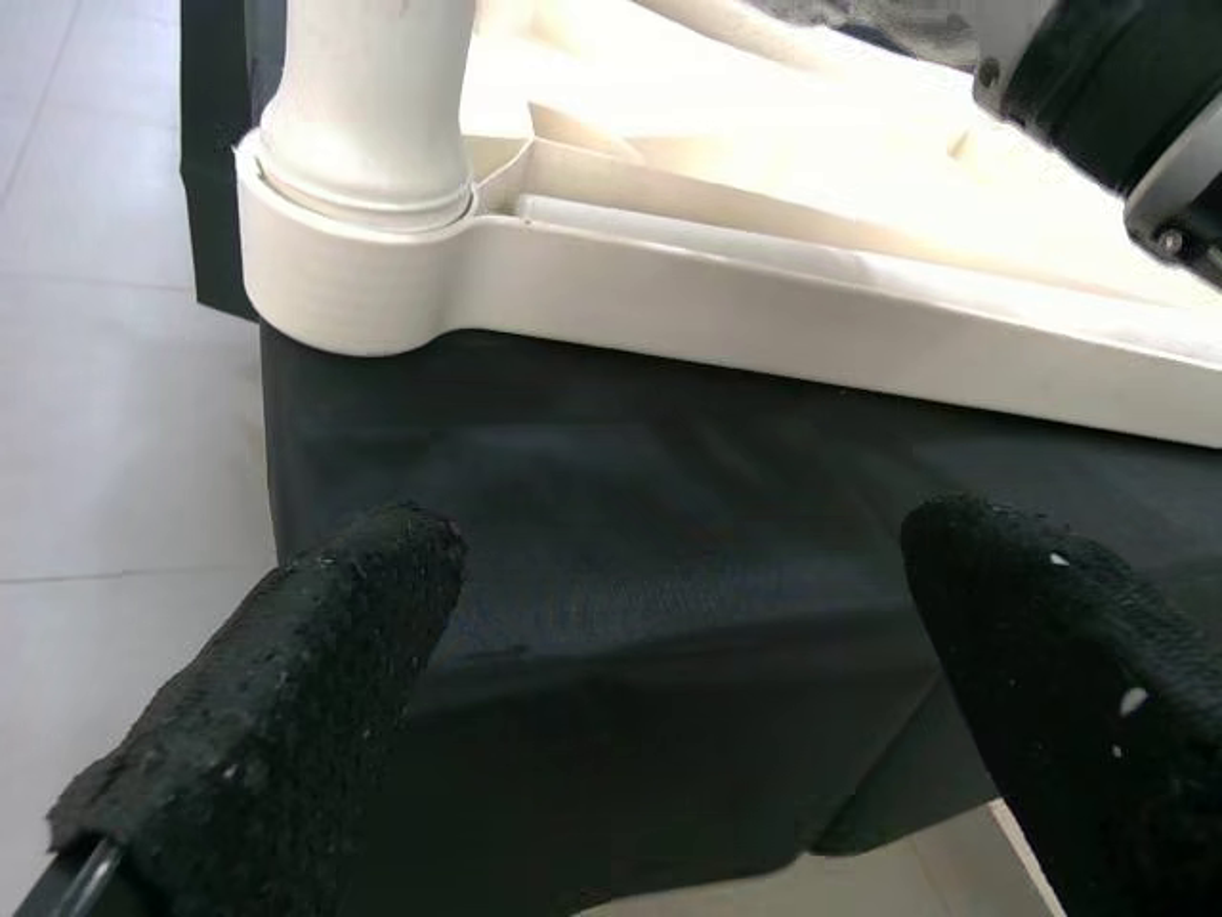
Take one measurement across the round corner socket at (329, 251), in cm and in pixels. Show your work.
Actual size ≈ 6.0 cm
Endpoints: (240, 227), (456, 286)
Size in the image = √((456 - 240)² + (286 - 227)²) = 224 px
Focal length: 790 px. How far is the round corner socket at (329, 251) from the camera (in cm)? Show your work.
Depth = focal length × actual size / size in the image = 790 × 6.0 / 224 = 21.2 cm
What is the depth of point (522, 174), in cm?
24.4
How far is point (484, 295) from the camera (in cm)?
23.7
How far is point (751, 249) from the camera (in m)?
0.249
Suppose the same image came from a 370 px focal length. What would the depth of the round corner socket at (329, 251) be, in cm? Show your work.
Depth = focal length × actual size / size in the image = 370 × 6.0 / 224 = 9.9 cm
